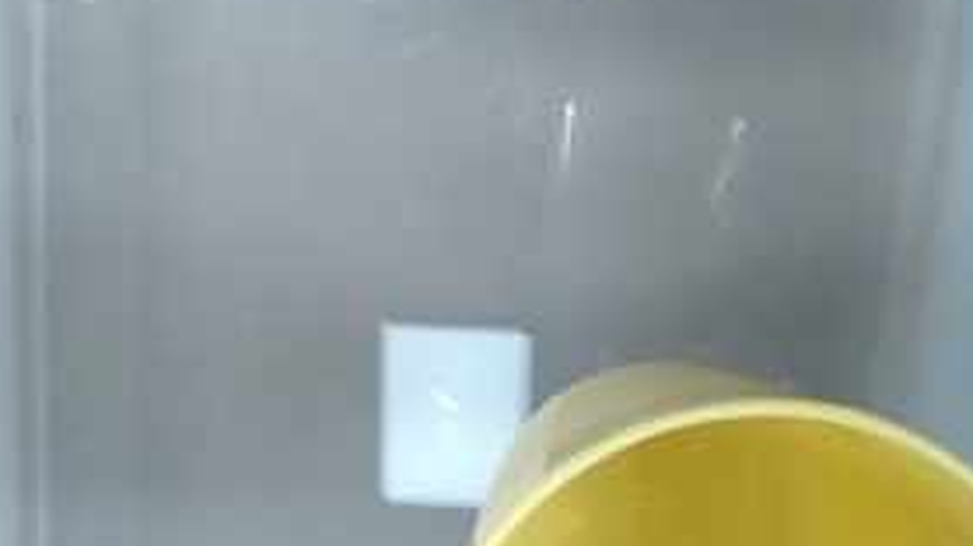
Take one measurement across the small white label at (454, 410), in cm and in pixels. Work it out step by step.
Actual size ≈ 4.6 cm
Edges: (452, 507), (457, 328)
Apparent size = √((457 - 452)² + (507 - 328)²) = 179 px
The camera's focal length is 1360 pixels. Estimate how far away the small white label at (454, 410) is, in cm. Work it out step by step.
Distance = focal length × actual size / apparent size = 1360 × 4.6 / 179 = 34.9 cm
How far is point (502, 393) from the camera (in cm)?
33.3
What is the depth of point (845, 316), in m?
0.32
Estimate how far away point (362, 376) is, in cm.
33.5
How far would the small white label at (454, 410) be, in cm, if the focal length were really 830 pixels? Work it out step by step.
Distance = focal length × actual size / apparent size = 830 × 4.6 / 179 = 21.3 cm
